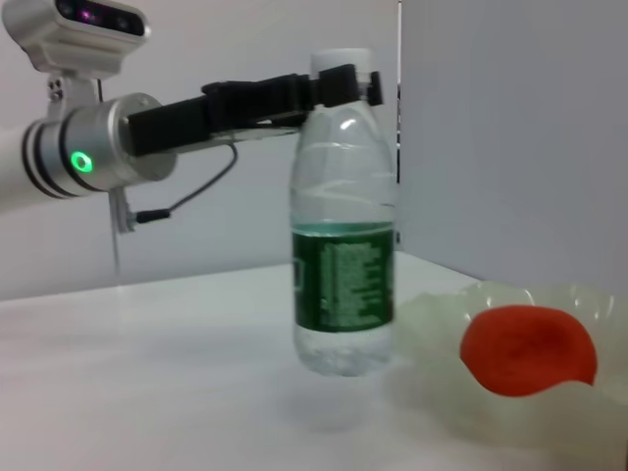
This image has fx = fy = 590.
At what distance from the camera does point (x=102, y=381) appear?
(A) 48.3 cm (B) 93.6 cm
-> A
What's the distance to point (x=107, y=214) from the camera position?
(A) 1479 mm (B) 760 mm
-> B
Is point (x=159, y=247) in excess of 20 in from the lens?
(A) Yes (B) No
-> A
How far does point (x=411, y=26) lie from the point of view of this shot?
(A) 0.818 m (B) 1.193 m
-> A
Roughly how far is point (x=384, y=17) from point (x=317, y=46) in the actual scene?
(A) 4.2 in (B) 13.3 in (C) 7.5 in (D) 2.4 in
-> A
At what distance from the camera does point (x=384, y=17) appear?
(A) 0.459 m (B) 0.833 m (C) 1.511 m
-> B
